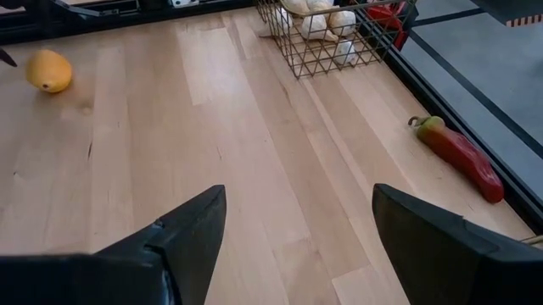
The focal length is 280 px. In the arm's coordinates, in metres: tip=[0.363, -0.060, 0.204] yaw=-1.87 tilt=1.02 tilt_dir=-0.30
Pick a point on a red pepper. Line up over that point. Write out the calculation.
Red pepper: pixel (447, 143)
Going straight down, the gripper lands at: (282, 296)
Error right in the image ≈ 0.213 m
Error up in the image ≈ 0.171 m
Image right, in the arm's axes = (cos(yaw), sin(yaw)) = (cos(-1.87), sin(-1.87)) = (-0.295, -0.956)
Image up, in the arm's axes = (-sin(yaw), cos(yaw)) = (0.956, -0.295)
Move = error right · image right + error up · image up = 0.213 · (-0.295, -0.956) + 0.171 · (0.956, -0.295) = (0.101, -0.254) m
Goal = tip + move = (0.363, -0.060) + (0.101, -0.254) = (0.464, -0.314) m
Length of the move = √(0.101² + (-0.254)²) = 0.273 m
Lined up before the move (within 0.02 m)? 0.273 ≥ 0.02, so no
